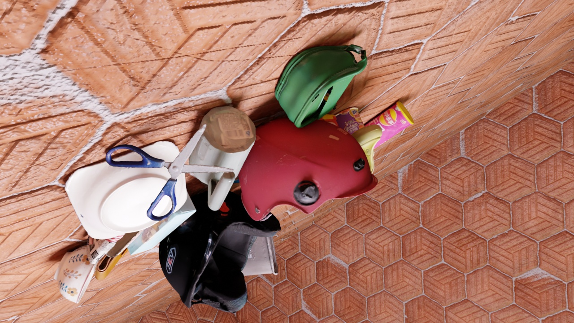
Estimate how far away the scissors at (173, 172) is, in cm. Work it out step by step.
Edges: (150, 219), (224, 167)
True size across the view ≈ 11.9 cm
Size in pixels = sqrt((224 - 150)^2 + (219 - 167)^2) = 90 px
Focal length ≈ 410 px
Distance = focal length * true size / size in pixels = 410 * 11.9 / 90 = 54.2 cm
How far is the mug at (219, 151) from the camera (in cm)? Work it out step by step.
Edges: (250, 119), (207, 205)
True size across the view ≈ 14.2 cm
Size in pixels = sqrt((250 - 207)^2 + (205 - 119)^2) = 96 px
Distance = focal length * true size / size in pixels = 410 * 14.2 / 96 = 60.6 cm
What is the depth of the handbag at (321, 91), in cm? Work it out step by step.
Edges: (359, 46), (296, 126)
True size across the view ≈ 15.4 cm
Size in pixels = sqrt((359 - 296)^2 + (126 - 46)^2) = 102 px
Distance = focal length * true size / size in pixels = 410 * 15.4 / 102 = 61.9 cm
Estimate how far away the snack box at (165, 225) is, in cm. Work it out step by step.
Edges: (130, 254), (193, 204)
True size across the view ≈ 15.1 cm
Size in pixels = sqrt((193 - 130)^2 + (254 - 204)^2) = 80 px
Distance = focal length * true size / size in pixels = 410 * 15.1 / 80 = 77.4 cm
